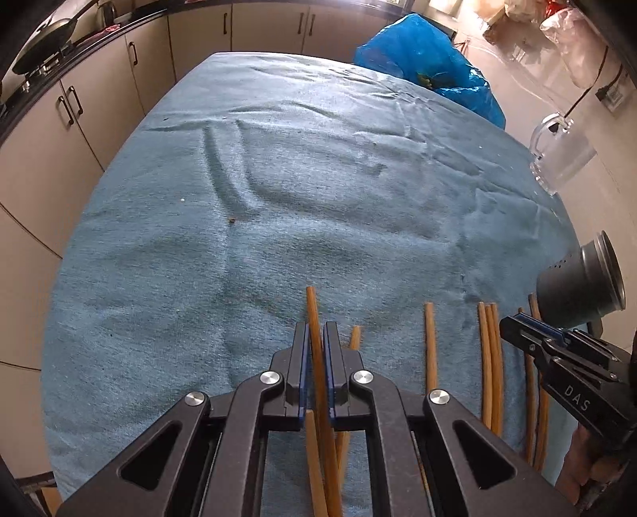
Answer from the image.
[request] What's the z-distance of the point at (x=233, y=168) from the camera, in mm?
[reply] About 164 millimetres
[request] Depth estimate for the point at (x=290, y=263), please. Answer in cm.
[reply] About 14.3 centimetres
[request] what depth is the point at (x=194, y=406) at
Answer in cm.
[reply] About 6.0 centimetres
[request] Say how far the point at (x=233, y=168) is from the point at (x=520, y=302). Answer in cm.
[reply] About 27.5 centimetres
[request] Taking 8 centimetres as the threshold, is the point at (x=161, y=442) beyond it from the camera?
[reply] No
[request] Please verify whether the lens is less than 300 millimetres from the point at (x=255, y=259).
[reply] Yes
